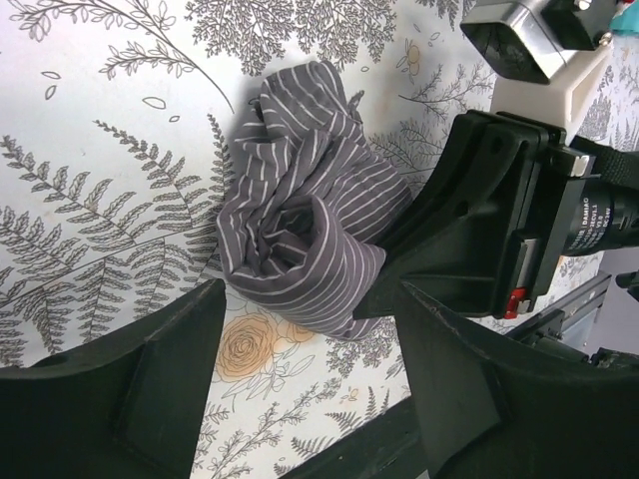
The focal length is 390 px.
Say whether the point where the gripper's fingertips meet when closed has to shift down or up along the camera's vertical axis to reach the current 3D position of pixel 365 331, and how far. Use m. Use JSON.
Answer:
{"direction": "down", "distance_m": 0.032}

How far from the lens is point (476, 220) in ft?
0.639

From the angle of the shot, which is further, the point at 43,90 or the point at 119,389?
the point at 43,90

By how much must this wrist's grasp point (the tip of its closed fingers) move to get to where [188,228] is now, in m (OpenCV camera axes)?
(-0.053, -0.025, 0.024)

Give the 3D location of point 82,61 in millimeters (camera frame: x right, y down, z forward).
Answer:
(-78, -62, 132)

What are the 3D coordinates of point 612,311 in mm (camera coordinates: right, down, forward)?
(525, 120, 676)

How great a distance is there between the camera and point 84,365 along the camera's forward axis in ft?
0.229

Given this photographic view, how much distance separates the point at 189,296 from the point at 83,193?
6.2cm

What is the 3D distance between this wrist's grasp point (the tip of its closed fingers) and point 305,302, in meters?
0.017

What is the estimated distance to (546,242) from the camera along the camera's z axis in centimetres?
18.4

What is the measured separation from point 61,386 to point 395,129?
0.222 m

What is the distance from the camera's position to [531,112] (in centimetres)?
18.9

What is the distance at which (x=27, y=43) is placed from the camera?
122mm

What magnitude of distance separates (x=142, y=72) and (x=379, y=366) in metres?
0.251

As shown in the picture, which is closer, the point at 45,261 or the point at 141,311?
the point at 45,261

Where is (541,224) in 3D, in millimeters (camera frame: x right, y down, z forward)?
(110, -9, 186)

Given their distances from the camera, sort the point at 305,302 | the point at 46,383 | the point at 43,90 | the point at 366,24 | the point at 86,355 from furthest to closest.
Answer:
the point at 366,24
the point at 305,302
the point at 43,90
the point at 86,355
the point at 46,383

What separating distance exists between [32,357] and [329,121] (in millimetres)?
158

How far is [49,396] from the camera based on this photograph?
0.168ft

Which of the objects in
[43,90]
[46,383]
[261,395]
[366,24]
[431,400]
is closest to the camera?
[46,383]

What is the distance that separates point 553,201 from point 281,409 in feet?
0.629

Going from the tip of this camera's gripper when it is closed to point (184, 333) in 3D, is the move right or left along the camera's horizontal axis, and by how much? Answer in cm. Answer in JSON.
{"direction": "left", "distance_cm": 3.2}

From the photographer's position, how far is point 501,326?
0.438 meters

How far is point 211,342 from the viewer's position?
13.0 cm

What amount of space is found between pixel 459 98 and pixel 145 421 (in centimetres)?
27.0

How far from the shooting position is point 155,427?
85 millimetres

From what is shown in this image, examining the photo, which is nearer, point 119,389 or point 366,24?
point 119,389
